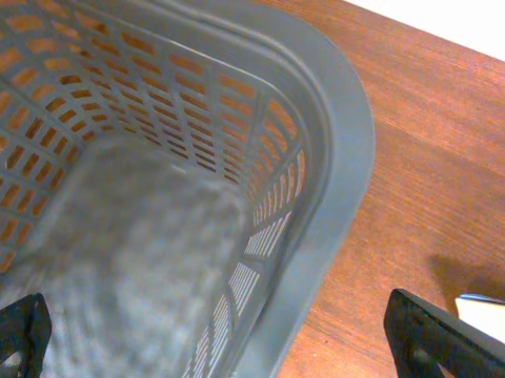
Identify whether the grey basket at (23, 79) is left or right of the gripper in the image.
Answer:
left
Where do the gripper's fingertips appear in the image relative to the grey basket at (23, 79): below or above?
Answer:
below
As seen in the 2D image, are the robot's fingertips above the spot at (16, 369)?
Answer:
yes
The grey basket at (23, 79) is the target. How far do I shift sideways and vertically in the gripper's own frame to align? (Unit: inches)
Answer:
left 7.0; up 1.1
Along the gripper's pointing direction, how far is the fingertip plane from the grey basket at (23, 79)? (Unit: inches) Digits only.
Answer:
9.8
